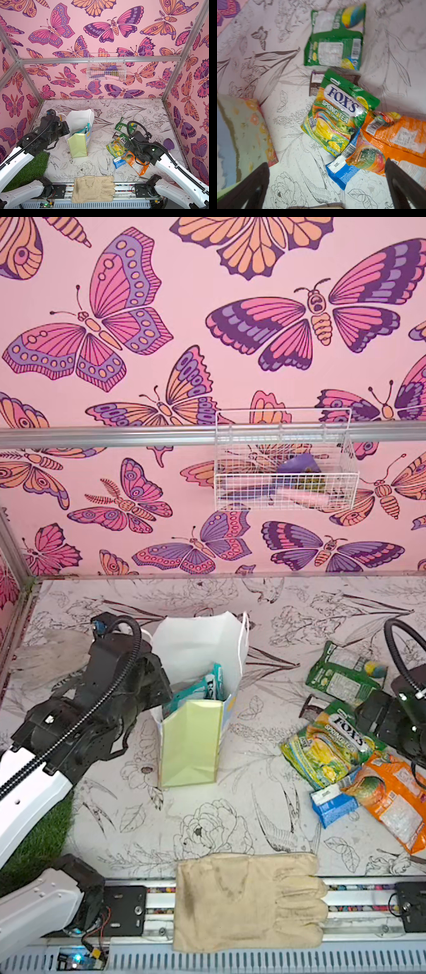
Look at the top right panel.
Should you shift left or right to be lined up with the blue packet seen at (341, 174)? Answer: right
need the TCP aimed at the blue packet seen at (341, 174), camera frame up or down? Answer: down
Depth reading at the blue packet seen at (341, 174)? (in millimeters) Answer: 262 mm
